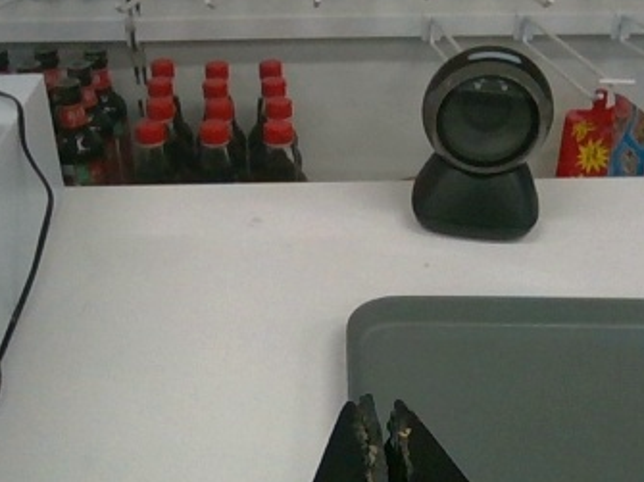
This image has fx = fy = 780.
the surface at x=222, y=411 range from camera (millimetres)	432
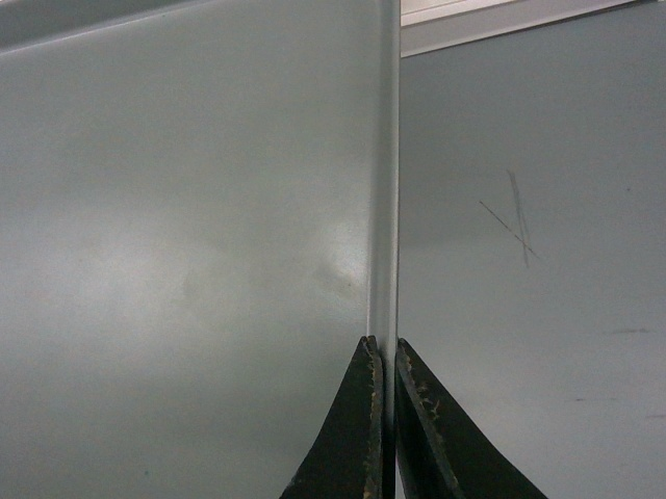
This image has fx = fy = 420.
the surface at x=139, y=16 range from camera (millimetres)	173
